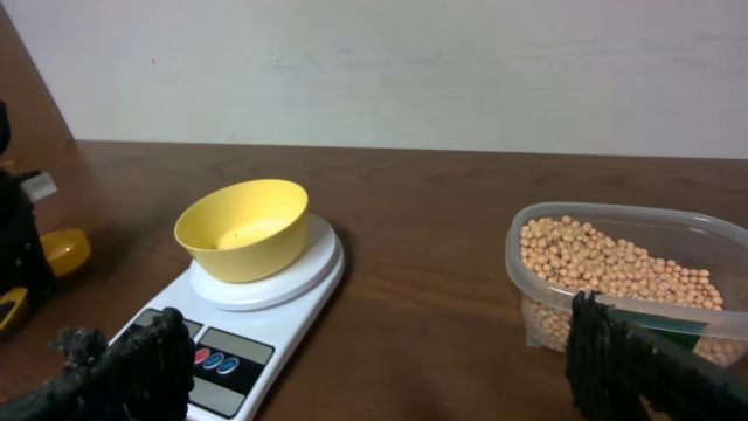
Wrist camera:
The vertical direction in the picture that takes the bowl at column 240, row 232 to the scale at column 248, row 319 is down.
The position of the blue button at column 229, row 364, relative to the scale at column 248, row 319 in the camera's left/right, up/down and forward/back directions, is 0 centimeters to the left, 2 centimeters down and 3 centimeters back.
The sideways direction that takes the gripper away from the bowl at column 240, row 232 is right.
